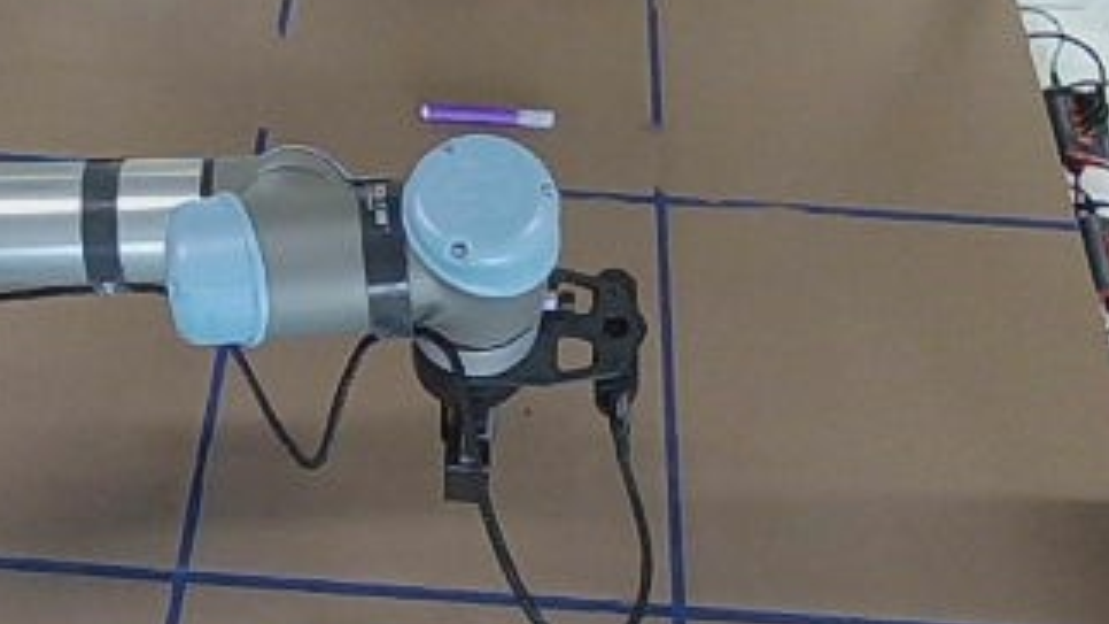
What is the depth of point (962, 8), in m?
1.393
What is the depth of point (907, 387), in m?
1.124
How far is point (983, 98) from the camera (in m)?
1.311
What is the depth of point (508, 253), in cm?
59.2
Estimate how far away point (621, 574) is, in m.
1.027
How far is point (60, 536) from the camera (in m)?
1.048
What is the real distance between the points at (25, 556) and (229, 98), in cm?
50.3
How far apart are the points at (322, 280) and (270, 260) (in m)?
0.027
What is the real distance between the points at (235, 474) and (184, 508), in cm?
5.1
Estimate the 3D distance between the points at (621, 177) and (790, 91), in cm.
21.6
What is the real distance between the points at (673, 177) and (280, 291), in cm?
72.4
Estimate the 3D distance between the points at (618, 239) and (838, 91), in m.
0.309
